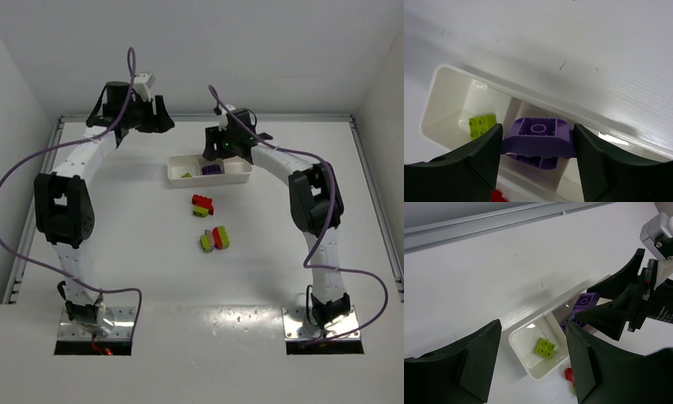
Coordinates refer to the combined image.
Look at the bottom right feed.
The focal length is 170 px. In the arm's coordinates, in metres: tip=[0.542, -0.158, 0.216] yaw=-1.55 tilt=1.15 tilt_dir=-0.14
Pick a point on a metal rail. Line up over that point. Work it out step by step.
Metal rail: pixel (488, 223)
Going straight down, the gripper lands at: (508, 334)
Error right in the image ~ -0.049 m
Error up in the image ~ 0.245 m
Image right, in the arm's axes = (cos(yaw), sin(yaw)) = (cos(-1.55), sin(-1.55)) = (0.021, -1.000)
Image up, in the arm's axes = (-sin(yaw), cos(yaw)) = (1.000, 0.021)
Move = error right * image right + error up * image up = -0.049 * (0.021, -1.000) + 0.245 * (1.000, 0.021) = (0.244, 0.054) m
Target = tip + move = (0.542, -0.158) + (0.244, 0.054) = (0.786, -0.104) m
Length of the move = sqrt(0.244**2 + 0.054**2) = 0.250 m
Lined up before moving (within 0.02 m)? 0.250 >= 0.02, so no
